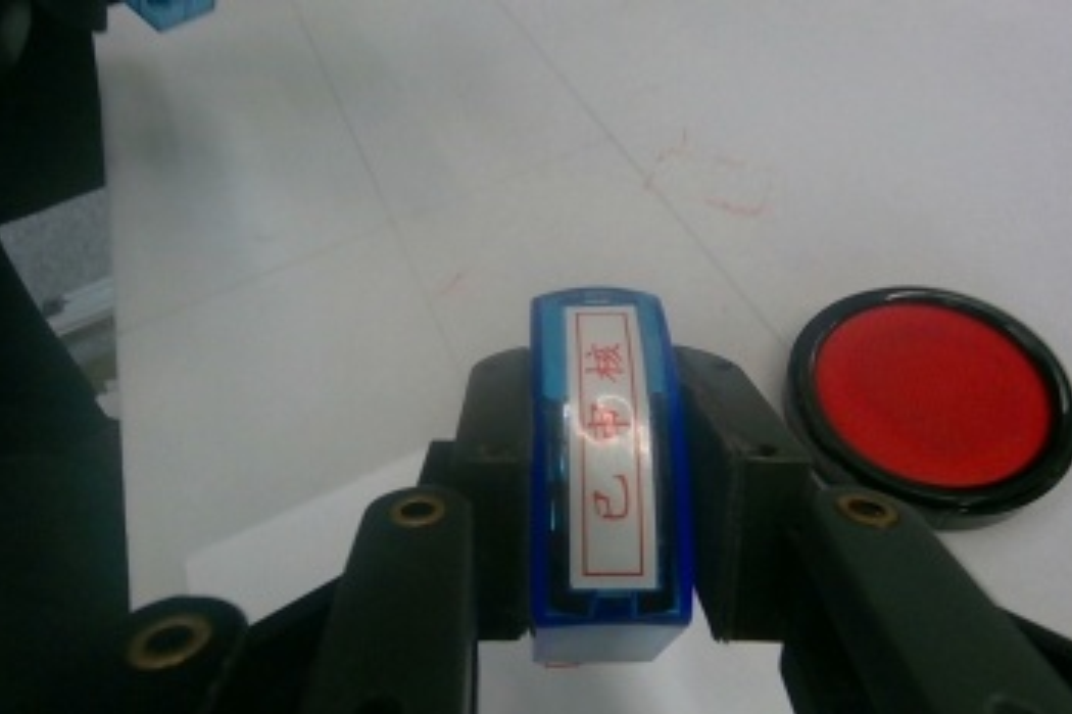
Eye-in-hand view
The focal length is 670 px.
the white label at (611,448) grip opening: 1.0 centimeters
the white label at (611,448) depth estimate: 8.6 centimeters
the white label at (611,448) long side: 3.9 centimeters
